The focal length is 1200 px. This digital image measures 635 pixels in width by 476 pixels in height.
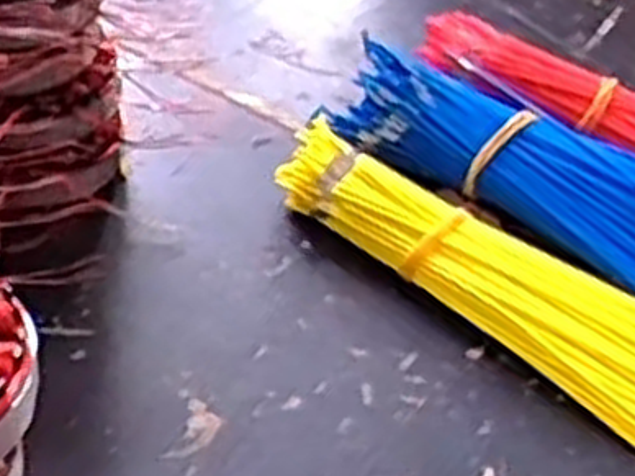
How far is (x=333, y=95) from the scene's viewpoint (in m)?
0.684

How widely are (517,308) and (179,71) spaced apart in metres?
0.246

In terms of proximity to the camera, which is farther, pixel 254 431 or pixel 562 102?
pixel 562 102

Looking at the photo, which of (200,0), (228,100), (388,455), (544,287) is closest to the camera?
(388,455)

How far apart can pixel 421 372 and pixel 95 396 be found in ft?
0.478

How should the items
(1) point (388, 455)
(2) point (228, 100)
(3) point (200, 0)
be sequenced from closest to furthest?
1. (1) point (388, 455)
2. (2) point (228, 100)
3. (3) point (200, 0)

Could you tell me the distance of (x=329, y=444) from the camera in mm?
508

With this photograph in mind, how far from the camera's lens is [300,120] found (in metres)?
0.665

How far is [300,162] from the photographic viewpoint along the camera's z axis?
59.3cm

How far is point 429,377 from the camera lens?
543 millimetres

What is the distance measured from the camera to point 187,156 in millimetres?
631

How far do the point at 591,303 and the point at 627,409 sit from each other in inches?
2.06

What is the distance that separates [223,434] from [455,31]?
0.307 meters

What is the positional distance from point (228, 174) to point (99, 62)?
0.330 feet

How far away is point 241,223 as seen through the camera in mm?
605

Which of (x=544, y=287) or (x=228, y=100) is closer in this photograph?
(x=544, y=287)

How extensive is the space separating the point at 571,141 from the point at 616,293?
0.306ft

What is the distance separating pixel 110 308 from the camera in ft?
1.805

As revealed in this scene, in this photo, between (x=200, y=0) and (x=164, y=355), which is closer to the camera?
(x=164, y=355)

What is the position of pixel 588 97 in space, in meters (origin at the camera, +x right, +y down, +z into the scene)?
(0.147, -0.077, 0.681)

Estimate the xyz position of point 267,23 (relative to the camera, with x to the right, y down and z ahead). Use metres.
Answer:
(-0.030, -0.130, 0.728)

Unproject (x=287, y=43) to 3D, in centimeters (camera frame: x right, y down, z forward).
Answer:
(-1.8, -11.6, 71.6)

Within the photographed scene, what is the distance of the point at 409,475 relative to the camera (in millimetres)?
500
